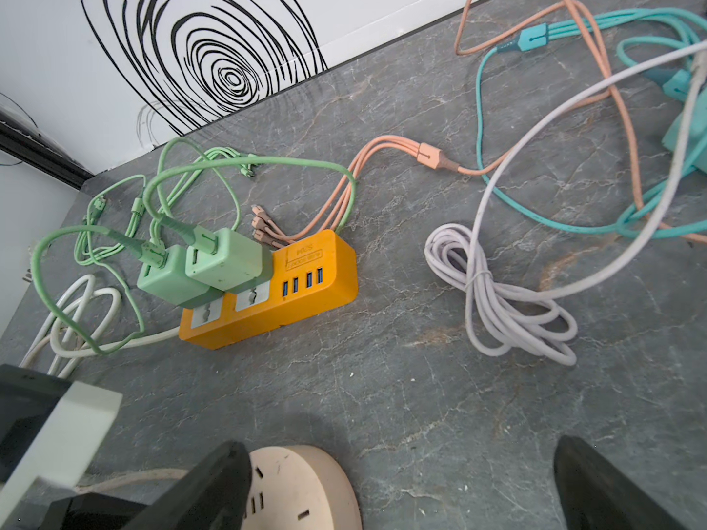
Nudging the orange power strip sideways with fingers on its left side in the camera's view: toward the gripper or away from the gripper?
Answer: toward the gripper
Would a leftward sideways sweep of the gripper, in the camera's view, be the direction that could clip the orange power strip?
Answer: yes
